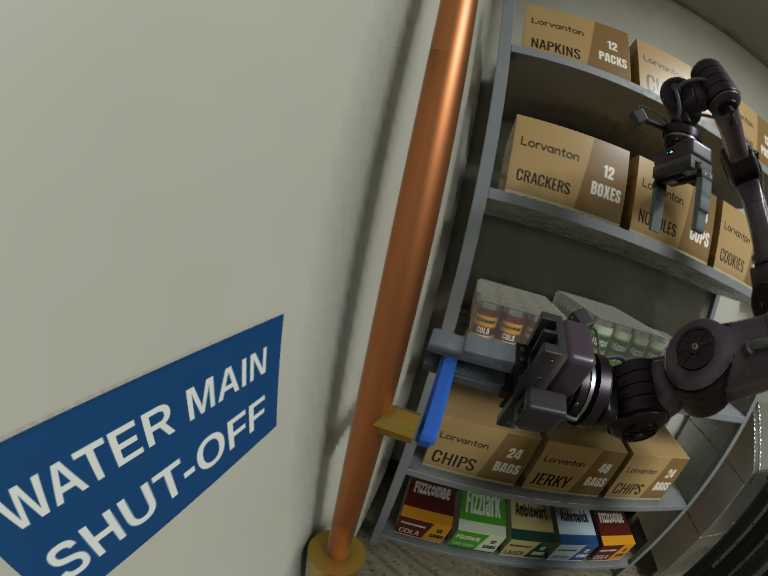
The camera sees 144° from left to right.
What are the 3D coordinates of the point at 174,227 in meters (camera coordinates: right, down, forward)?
(-0.058, -0.017, 0.070)

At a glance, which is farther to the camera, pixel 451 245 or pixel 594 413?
pixel 451 245

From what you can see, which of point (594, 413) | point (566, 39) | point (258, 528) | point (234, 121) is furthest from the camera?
point (566, 39)

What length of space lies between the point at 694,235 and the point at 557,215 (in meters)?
0.436

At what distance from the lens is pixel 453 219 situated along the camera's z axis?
1036mm

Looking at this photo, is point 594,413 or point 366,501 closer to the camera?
point 594,413

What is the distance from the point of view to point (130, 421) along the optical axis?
0.203 ft

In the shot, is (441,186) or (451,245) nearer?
(441,186)

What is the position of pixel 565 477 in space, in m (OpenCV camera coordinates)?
(0.549, 0.573, 0.689)

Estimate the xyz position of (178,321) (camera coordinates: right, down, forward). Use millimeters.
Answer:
(-63, 10, 79)

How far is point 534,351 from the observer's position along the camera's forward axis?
0.223m

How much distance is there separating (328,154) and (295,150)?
2.9 cm

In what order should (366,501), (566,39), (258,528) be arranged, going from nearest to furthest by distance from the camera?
(258,528) < (566,39) < (366,501)

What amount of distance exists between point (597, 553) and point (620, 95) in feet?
5.211

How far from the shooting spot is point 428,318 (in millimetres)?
1061

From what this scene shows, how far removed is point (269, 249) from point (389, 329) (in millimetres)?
91

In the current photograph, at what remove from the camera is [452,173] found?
26.50 inches

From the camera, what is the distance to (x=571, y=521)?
2.708 ft

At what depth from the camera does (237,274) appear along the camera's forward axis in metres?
0.102

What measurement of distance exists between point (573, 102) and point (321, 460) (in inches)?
39.40

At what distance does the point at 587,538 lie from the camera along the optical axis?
72.3 cm

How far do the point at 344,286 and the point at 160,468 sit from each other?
6.23 inches

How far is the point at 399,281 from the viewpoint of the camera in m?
0.175
